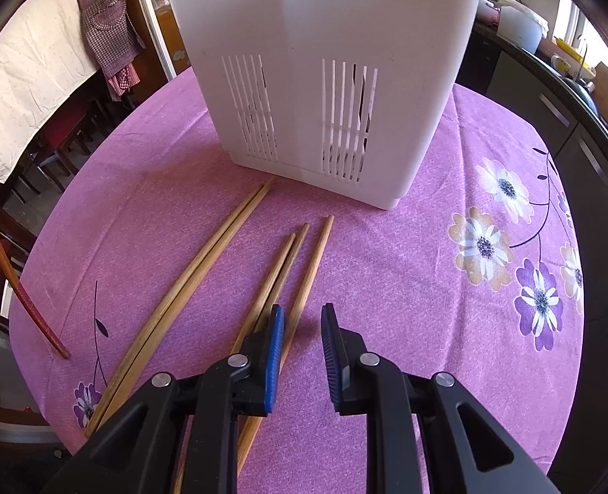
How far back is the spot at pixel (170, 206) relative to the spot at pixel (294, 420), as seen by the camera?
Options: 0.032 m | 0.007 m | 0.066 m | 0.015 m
0.066 m

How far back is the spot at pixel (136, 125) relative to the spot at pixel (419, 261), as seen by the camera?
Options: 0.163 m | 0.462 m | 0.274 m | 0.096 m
0.096 m

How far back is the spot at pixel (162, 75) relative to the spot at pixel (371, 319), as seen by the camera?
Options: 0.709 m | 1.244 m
0.709 m

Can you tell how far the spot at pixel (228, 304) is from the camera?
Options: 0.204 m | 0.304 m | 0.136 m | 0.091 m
0.136 m

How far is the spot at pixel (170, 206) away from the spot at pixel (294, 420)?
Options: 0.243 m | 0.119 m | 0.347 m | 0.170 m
0.170 m

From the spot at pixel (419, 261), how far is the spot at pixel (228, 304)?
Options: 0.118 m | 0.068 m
0.118 m

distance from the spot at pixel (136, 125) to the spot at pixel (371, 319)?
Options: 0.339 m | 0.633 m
0.339 m

